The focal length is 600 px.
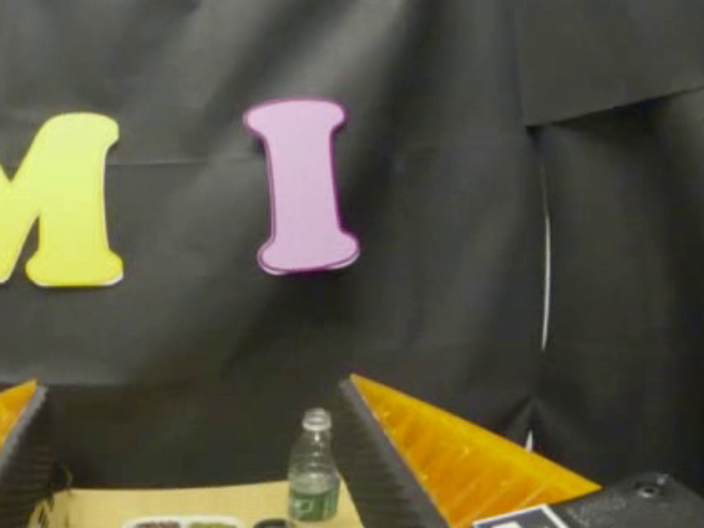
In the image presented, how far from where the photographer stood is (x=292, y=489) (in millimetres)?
633

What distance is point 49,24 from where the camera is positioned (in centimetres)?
73.9

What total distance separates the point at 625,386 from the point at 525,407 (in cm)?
24.1

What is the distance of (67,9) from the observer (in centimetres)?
74.7

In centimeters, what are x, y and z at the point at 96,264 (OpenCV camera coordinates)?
(-36.6, 0.9, 78.6)

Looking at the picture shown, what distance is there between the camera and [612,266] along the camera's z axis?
2.765 feet

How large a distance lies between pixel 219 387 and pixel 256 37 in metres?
0.624

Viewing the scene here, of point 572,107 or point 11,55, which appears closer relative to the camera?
point 11,55

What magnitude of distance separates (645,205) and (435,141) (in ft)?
1.226

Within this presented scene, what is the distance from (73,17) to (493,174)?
759mm

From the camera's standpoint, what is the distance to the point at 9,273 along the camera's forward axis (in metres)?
0.739

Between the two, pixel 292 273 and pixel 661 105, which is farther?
pixel 292 273

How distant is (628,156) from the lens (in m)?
0.785

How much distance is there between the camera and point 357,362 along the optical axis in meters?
0.925

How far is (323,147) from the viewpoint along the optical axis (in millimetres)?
880

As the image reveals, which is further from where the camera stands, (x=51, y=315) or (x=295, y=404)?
(x=295, y=404)

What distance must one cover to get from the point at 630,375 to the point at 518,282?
11.14 inches

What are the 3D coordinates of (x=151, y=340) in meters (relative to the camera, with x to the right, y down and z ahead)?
(-0.286, 0.135, 0.811)

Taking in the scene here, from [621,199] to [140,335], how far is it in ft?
2.457

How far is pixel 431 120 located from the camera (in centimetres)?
94.9

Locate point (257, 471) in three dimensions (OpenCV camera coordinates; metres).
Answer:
(-0.127, 0.382, 0.877)
